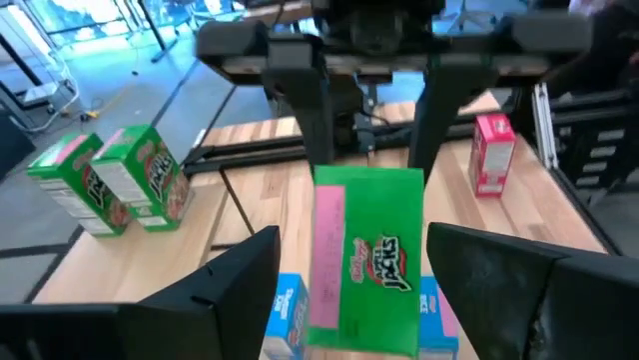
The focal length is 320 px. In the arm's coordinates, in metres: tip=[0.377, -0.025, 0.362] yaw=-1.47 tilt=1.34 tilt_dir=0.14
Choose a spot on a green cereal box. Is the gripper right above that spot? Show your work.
Green cereal box: at (61, 171)
Where the gripper would land: (358, 278)
Gap right in the picture ≈ -0.314 m
Gap up in the picture ≈ 0.219 m
Picture right, in the arm's axes = (cos(yaw), sin(yaw)) = (cos(-1.47), sin(-1.47)) = (0.101, -0.995)
Picture up, in the arm's axes = (-sin(yaw), cos(yaw)) = (0.995, 0.101)
Move = gap right × picture right + gap up × picture up = -0.314 × (0.101, -0.995) + 0.219 × (0.995, 0.101) = (0.186, 0.335) m
New position = tip + move = (0.377, -0.025) + (0.186, 0.335) = (0.563, 0.310) m
Distance to move = √(0.186² + 0.335²) = 0.383 m
Lined up (within 0.02 m)? 0.383 ≥ 0.02, so no
